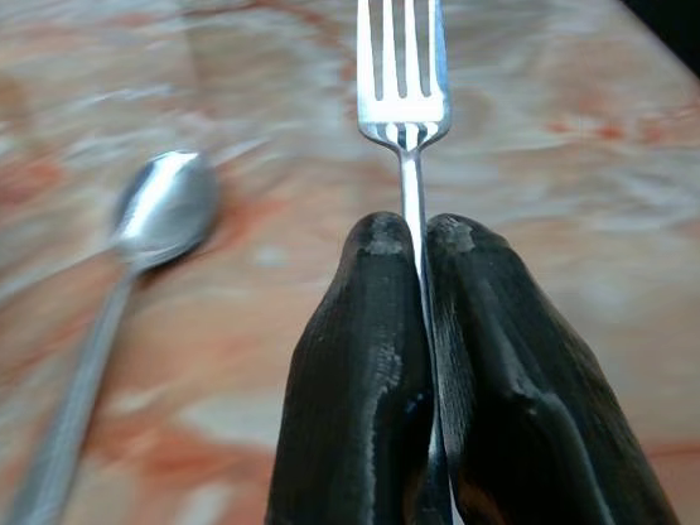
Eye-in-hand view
Where along the depth axis is the fork @ (405, 114), counting from the camera? Measure in centimeters. Round it.
=> 12 centimeters
Point (157, 313) further away than point (413, 124)? Answer yes or no.
=> Yes
please estimate depth for point (315, 202)
Measure in centimeters. Round it.
=> 21 centimeters
What's the distance from my viewpoint to point (97, 502)? Measure in centimeters. Round it.
=> 12 centimeters
Less than 50 centimeters from the camera: is that where point (594, 163) is? Answer yes or no.
=> Yes
